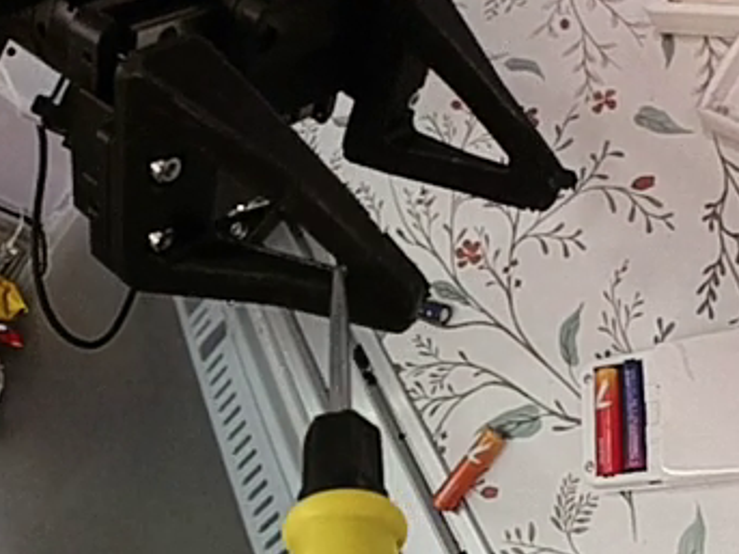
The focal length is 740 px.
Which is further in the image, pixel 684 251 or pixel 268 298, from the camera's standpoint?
pixel 684 251

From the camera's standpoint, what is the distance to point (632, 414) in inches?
10.62

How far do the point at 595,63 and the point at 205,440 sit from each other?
32.0 centimetres

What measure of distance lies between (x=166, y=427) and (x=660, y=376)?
1.099 feet

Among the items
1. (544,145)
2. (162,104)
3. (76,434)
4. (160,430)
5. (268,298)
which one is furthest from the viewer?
(76,434)

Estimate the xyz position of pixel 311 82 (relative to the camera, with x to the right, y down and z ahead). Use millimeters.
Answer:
(-17, -59, 220)

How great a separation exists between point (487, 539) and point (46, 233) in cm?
61.5

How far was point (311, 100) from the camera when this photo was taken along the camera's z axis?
23.1 centimetres

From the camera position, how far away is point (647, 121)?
0.33 m

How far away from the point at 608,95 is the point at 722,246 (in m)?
0.10

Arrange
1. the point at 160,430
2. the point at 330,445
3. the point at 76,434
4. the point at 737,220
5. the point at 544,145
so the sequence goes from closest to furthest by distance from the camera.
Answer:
the point at 330,445 < the point at 544,145 < the point at 737,220 < the point at 160,430 < the point at 76,434

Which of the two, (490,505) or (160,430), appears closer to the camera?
(490,505)

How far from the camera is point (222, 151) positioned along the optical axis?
0.15 metres

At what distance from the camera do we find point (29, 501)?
0.58m

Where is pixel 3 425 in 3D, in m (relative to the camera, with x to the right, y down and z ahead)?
(-0.371, 0.145, 0.671)

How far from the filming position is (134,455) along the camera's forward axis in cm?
49.5

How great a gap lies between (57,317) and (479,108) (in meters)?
0.56

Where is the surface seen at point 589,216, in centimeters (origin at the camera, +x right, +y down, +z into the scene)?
(10.2, -2.9, 33.2)

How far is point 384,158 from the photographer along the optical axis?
0.778ft

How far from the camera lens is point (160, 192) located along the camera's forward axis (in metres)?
0.17

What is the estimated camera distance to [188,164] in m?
0.16

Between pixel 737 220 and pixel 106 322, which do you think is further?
pixel 106 322

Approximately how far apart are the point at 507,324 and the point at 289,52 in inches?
7.40
